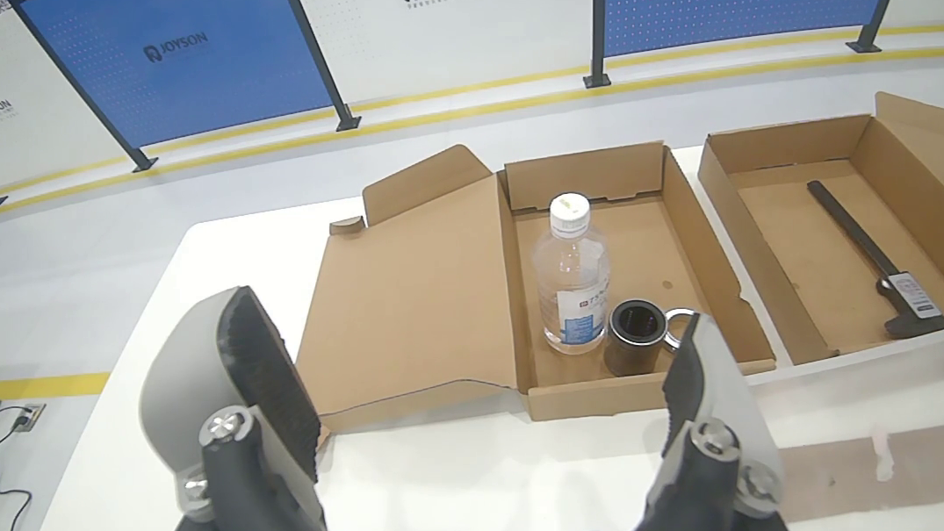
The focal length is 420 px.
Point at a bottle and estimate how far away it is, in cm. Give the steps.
Position in the image: (572, 273)
Edges: (536, 279), (609, 268)
Apparent size = √((609 − 536)² + (279 − 268)²) = 74 px
Physical size ≈ 6.1 cm
Distance from the camera = focal length × physical size ÷ apparent size = 420 × 6.1 ÷ 74 = 34.6 cm
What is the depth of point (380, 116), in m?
2.507
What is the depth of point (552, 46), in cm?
226.0
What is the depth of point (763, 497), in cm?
7.8
